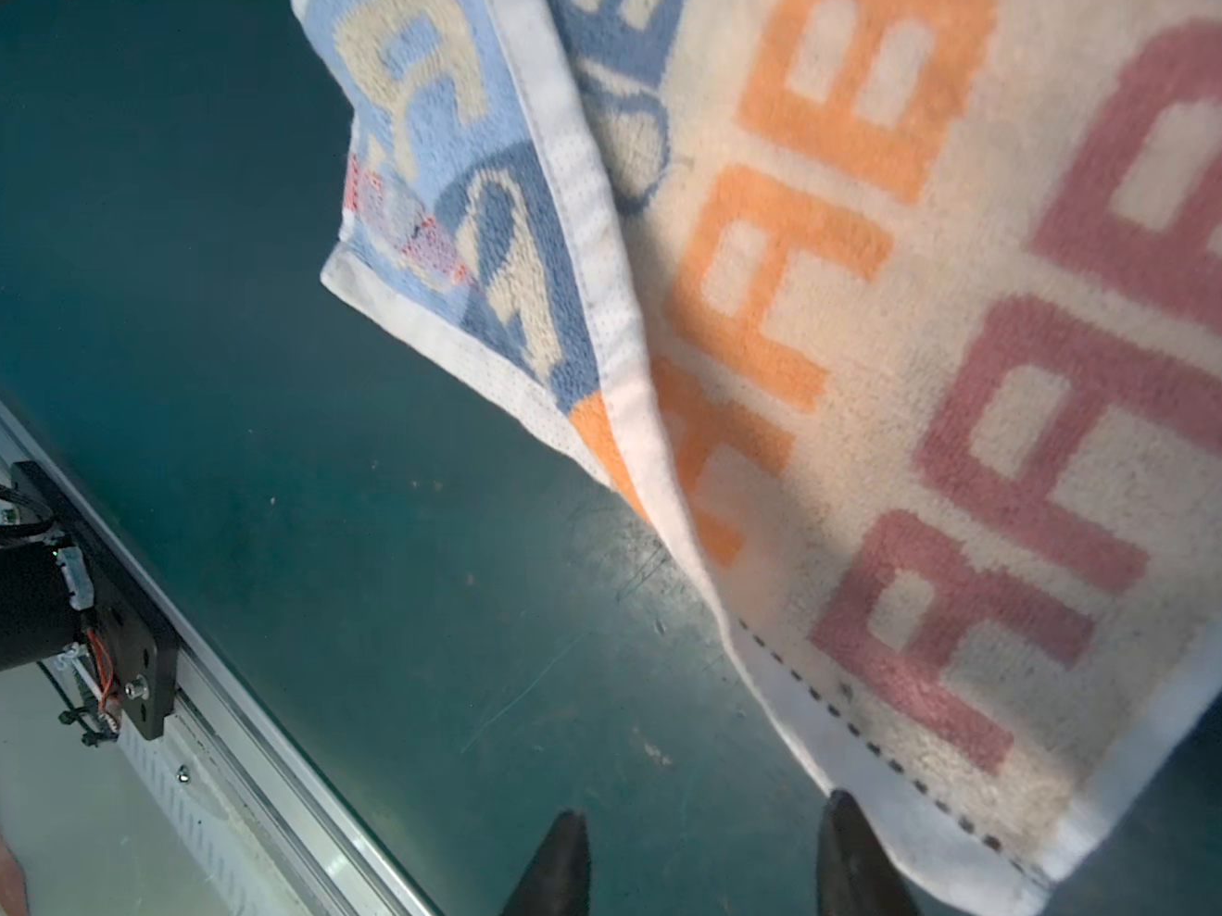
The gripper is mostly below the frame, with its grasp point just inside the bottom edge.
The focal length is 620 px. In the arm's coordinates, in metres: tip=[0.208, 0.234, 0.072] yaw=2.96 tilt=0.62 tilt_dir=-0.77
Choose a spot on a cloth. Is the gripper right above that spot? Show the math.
Cloth: at (1002, 296)
Going straight down, the gripper lands at: (794, 700)
Gap right in the image ≈ 0.037 m
Gap up in the image ≈ 0.079 m
Image right, in the arm's axes = (cos(yaw), sin(yaw)) = (cos(2.96), sin(2.96)) = (-0.984, 0.181)
Image up, in the arm's axes = (-sin(yaw), cos(yaw)) = (-0.181, -0.984)
Move = gap right × image right + gap up × image up = 0.037 × (-0.984, 0.181) + 0.079 × (-0.181, -0.984) = (-0.051, -0.071) m
Goal = tip + move = (0.208, 0.234) + (-0.051, -0.071) = (0.157, 0.163) m
Distance to move = √((-0.051)² + (-0.071)²) = 0.087 m
Lined up (within 0.02 m)? 0.087 ≥ 0.02, so no
